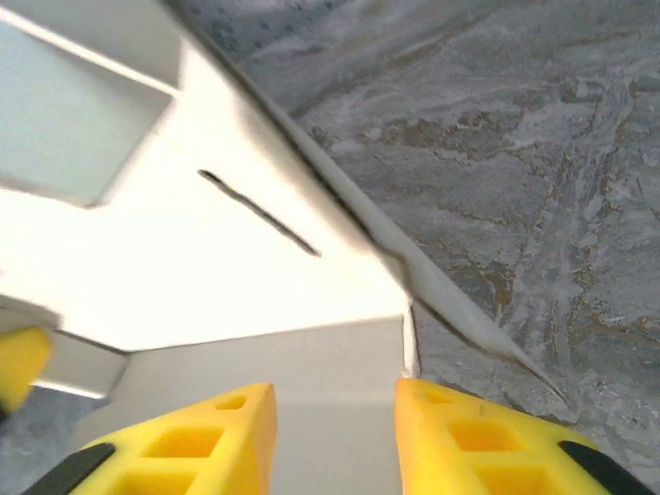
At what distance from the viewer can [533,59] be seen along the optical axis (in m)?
0.310

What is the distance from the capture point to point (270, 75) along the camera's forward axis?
50.5 cm

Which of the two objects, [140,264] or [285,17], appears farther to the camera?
[285,17]

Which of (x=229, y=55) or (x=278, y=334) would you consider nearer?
(x=278, y=334)

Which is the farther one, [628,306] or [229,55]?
[229,55]

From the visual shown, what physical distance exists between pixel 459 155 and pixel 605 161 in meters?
0.099

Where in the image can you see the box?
[207, 268]

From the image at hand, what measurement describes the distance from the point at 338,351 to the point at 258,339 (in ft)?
0.158

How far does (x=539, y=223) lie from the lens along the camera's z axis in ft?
0.887

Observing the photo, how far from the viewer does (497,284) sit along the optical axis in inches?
10.77

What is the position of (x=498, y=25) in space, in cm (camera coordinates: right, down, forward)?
(14.2, -18.9, 33.8)

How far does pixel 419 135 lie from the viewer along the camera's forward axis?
34.9 centimetres

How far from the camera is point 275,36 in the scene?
53.1 centimetres

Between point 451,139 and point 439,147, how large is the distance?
11 mm

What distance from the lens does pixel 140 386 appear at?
0.227 metres

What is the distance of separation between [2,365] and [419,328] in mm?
244

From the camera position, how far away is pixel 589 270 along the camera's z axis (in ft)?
0.805

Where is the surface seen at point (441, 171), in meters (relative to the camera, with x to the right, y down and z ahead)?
(0.089, -0.062, 0.325)
